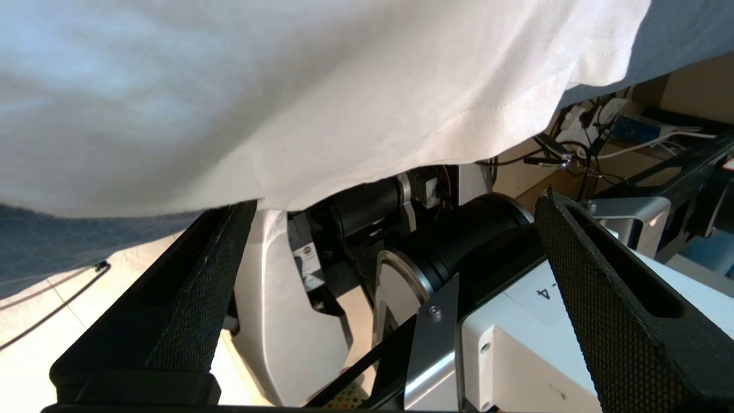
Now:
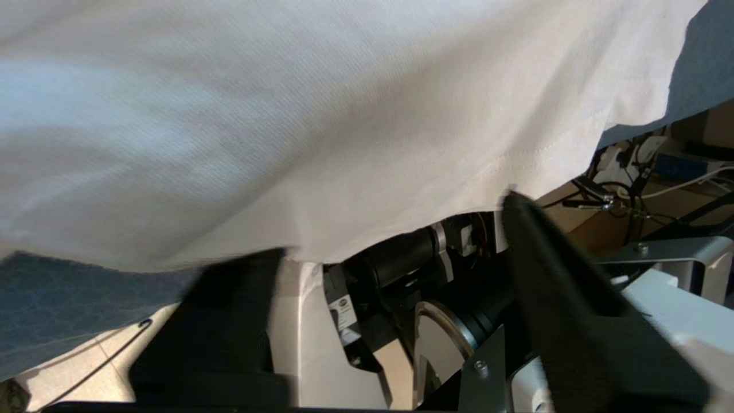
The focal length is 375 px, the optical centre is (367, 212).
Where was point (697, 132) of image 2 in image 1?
[656, 96]
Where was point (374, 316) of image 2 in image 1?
[338, 264]
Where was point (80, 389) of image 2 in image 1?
[36, 332]
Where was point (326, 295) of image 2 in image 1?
[290, 243]
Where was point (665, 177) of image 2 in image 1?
[622, 139]
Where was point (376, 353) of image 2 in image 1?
[339, 299]
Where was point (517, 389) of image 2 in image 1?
[466, 331]
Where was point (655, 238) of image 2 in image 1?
[603, 197]
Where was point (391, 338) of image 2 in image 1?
[354, 285]
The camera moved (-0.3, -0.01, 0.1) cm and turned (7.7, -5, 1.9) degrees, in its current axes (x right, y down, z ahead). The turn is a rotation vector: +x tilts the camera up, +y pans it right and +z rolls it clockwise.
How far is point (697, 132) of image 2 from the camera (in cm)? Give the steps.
In image 1: (656, 96)
Lens distortion: small
With the camera's turn undone = (656, 96) rotated by (-7.7, 5, -1.9) degrees = (697, 133)
Parallax in y = 133 - 132 = 1 px, too small to triangulate
Estimated depth ≈ 124.8 cm
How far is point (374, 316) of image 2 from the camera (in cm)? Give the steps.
In image 1: (338, 264)
Lens distortion: small
With the camera's turn undone = (338, 264) rotated by (-7.7, 5, -1.9) degrees = (373, 317)
Parallax in x = 373 - 374 = -1 px, too small to triangulate
Estimated depth ≈ 66.7 cm
